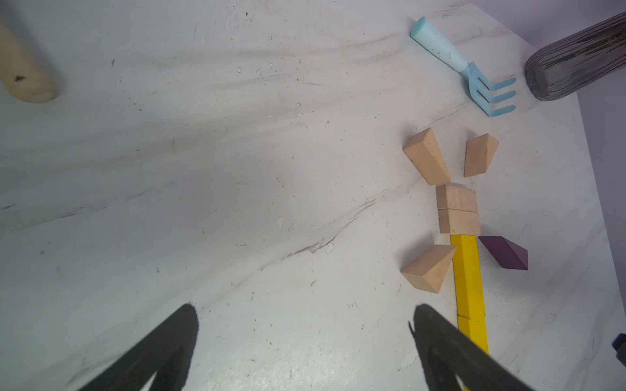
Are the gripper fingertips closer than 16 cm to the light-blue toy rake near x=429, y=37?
No
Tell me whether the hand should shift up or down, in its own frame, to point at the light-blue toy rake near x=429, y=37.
Up
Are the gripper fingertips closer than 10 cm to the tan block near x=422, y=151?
No
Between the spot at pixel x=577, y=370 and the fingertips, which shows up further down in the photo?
The spot at pixel x=577, y=370
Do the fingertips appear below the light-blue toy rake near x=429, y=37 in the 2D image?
Yes
